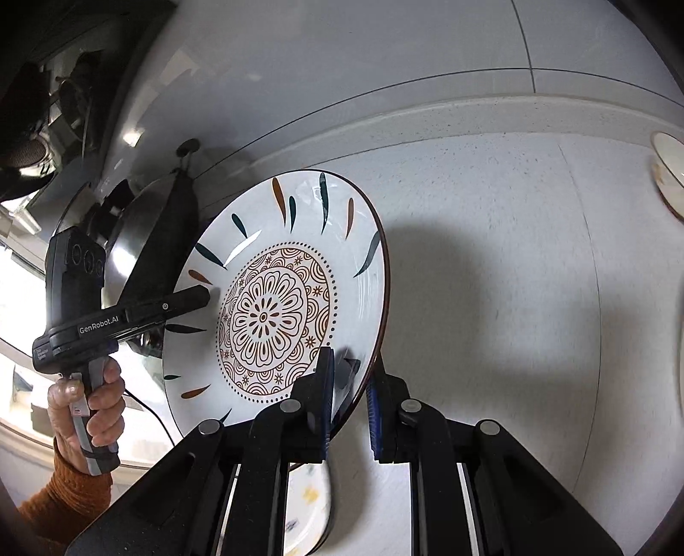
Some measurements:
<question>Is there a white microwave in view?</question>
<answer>No.</answer>
<question>distance from camera to the spot at pixel <129, 353>, in centimeters? Roughly is fine.</question>
<answer>~59 centimetres.</answer>
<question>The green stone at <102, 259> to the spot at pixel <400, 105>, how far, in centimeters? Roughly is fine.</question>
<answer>Not in frame.</answer>
<question>Point to a speckled counter, then give the depth in centimeters.</question>
<answer><491, 257>, 21 centimetres</answer>
